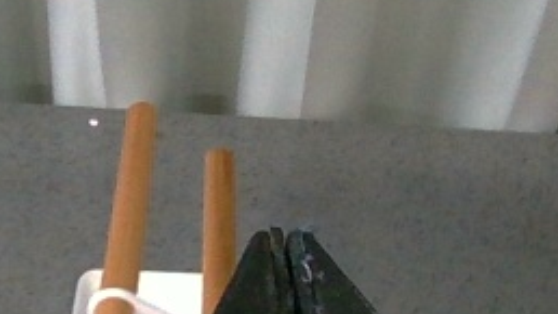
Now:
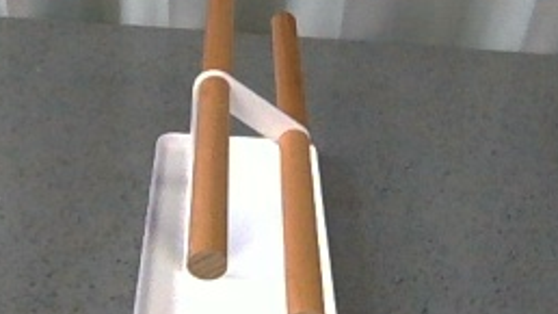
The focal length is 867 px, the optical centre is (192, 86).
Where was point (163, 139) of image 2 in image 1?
[86, 278]
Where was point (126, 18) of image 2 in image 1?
[58, 97]
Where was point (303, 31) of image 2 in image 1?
[259, 108]
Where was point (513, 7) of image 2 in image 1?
[496, 83]
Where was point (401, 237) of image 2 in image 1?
out of view
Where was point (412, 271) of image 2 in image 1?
out of view
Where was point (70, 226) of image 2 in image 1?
out of view
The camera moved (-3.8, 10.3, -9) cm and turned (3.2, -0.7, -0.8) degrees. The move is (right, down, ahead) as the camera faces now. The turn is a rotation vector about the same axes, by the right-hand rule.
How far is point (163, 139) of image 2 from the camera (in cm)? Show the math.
In image 1: (86, 278)
Lens distortion: small
With the camera's turn undone = (86, 278) rotated by (-3.2, 0.7, 0.8) degrees = (92, 328)
Parallax in y = 328 − 139 = 189 px
Pixels from centre = 328 − 86 = 242 px
Depth = (focal length × move down − pixels from centre × move ahead) ÷ parallax = (867 × 10.3 − 242 × (-9)) ÷ 189 = (8930.1 − (-2178)) ÷ 189 = 11108.1 ÷ 189 = 58.8 cm
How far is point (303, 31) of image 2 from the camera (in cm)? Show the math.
In image 1: (259, 108)
Lens distortion: small
With the camera's turn undone = (259, 108) rotated by (-3.2, 0.7, 0.8) degrees = (269, 158)
Parallax in y = 158 − 31 = 127 px
Pixels from centre = 158 − 86 = 72 px
Depth = (focal length × move down − pixels from centre × move ahead) ÷ parallax = (867 × 10.3 − 72 × (-9)) ÷ 127 = (8930.1 − (-648)) ÷ 127 = 9578.1 ÷ 127 = 75.4 cm
